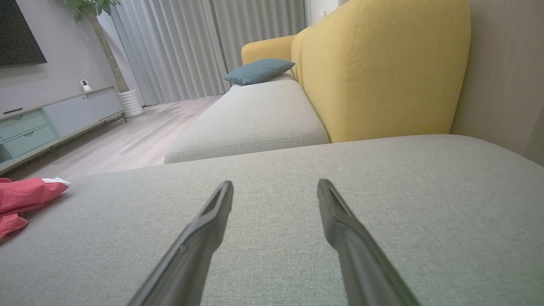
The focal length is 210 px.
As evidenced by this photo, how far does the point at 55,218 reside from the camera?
0.365m

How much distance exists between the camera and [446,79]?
1.604 feet

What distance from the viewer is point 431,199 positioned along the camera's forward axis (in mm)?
264

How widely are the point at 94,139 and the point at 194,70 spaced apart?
6.430ft

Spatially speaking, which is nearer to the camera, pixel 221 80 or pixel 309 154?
pixel 309 154

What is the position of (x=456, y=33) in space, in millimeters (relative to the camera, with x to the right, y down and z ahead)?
(410, -304, 441)

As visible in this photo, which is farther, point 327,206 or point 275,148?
point 275,148

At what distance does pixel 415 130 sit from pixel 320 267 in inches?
20.37

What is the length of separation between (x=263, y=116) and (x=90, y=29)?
11.963 feet

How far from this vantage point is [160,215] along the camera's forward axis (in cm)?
31.7

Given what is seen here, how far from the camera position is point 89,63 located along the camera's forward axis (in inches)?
108.08

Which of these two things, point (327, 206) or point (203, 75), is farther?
point (203, 75)

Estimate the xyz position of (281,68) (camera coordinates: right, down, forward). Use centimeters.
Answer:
(7.6, -81.7, 168.1)

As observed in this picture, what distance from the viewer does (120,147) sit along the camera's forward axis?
1942 millimetres

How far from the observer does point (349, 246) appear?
7.4 cm

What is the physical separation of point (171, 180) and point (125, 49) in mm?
4282

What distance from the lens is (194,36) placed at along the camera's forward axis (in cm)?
332.0
